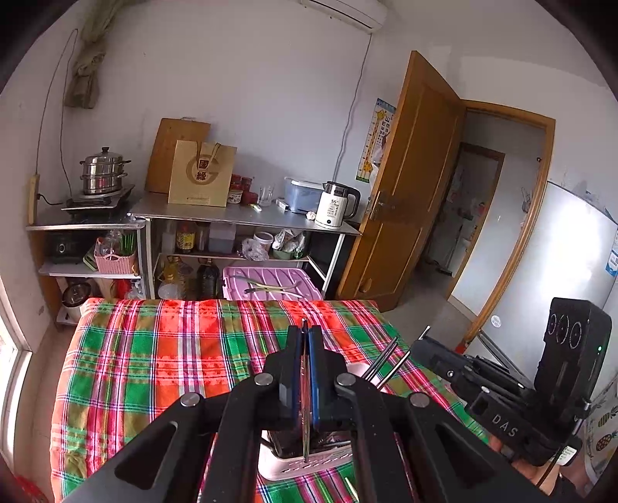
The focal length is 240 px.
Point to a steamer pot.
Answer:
[102, 172]

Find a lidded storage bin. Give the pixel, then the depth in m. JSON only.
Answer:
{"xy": [270, 283], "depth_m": 1.371}

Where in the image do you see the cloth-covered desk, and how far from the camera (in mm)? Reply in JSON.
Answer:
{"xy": [155, 368], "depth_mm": 322}

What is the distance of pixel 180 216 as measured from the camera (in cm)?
90.9

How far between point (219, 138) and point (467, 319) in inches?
119.33

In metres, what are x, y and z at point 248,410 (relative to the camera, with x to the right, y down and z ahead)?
(-0.018, 0.043, 0.063)

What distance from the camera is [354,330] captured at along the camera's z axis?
0.57 meters

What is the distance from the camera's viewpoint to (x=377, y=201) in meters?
1.29

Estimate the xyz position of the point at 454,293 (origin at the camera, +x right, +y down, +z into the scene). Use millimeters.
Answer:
(1883, 292, 2601)

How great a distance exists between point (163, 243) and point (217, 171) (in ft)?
1.73

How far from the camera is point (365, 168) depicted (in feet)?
5.42

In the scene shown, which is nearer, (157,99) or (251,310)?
(251,310)

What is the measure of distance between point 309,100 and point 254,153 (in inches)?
19.84

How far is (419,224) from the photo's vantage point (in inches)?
64.41

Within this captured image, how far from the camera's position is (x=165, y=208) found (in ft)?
3.08

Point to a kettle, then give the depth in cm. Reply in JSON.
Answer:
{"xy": [336, 205], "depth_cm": 118.9}

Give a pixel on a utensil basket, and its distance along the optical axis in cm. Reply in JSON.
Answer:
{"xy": [283, 469], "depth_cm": 20.9}

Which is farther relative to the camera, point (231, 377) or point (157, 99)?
point (157, 99)

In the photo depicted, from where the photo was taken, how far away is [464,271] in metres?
2.47

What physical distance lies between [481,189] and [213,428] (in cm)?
380.6

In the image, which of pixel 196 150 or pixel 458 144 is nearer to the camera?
pixel 196 150

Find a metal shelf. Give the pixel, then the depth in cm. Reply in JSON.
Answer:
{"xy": [247, 217], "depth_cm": 111.4}

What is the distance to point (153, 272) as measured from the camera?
39.71 inches
